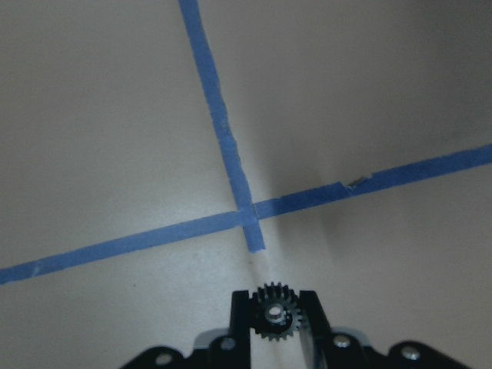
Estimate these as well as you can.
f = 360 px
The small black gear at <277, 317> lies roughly 0.010 metres from the fingertips.
